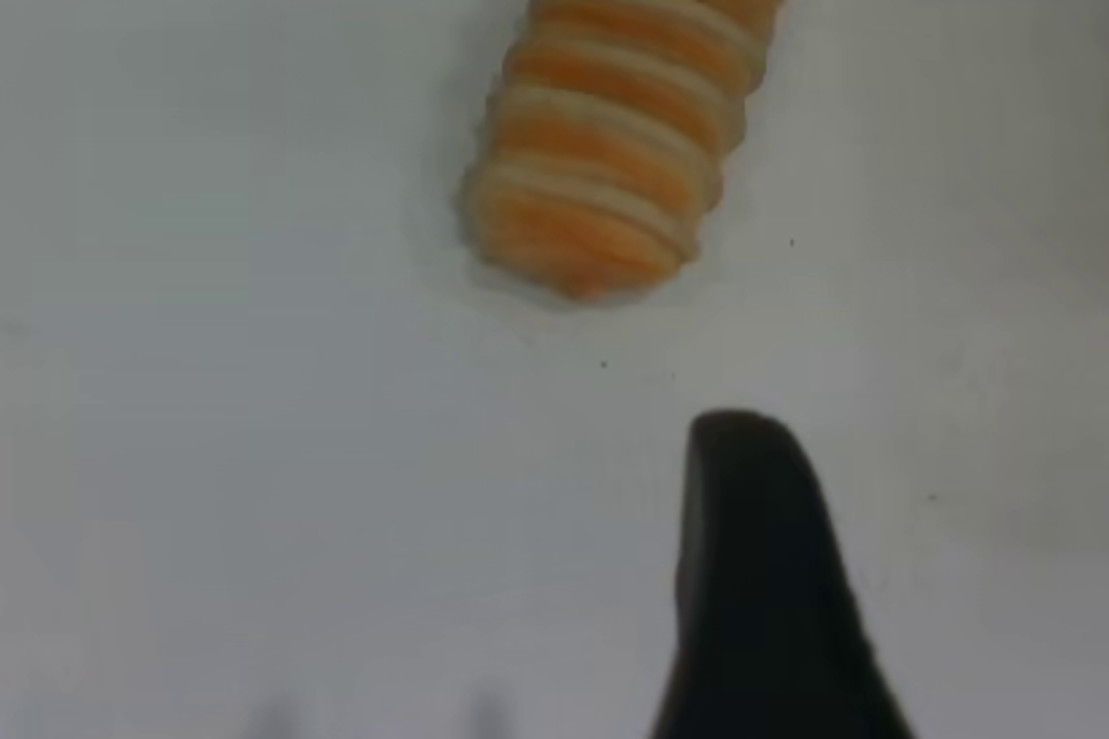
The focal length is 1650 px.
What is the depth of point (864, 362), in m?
0.403
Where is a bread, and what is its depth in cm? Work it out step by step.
Position in the image: (632, 66)
Edge pixels: (534, 5), (752, 90)
Apparent size = sqrt((752 - 534)^2 + (90 - 5)^2) = 234 px
Physical size ≈ 5.6 cm
Distance = focal length * physical size / apparent size = 1650 * 5.6 / 234 = 39.5 cm
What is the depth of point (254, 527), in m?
0.379
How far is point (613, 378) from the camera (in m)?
0.398
